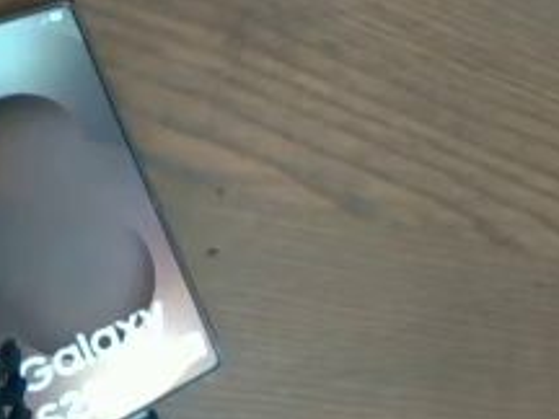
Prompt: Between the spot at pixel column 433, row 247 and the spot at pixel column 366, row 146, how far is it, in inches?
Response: 2.5 in

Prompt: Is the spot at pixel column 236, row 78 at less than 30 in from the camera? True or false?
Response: true

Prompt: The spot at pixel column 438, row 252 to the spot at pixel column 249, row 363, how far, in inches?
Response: 4.4 in

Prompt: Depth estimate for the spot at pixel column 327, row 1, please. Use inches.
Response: 16.0 in

